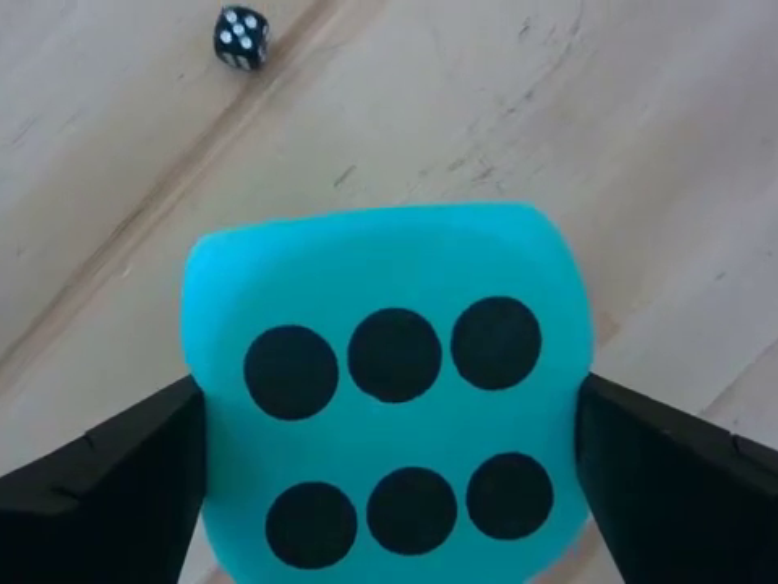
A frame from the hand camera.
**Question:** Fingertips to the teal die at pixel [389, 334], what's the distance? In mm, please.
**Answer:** 21 millimeters

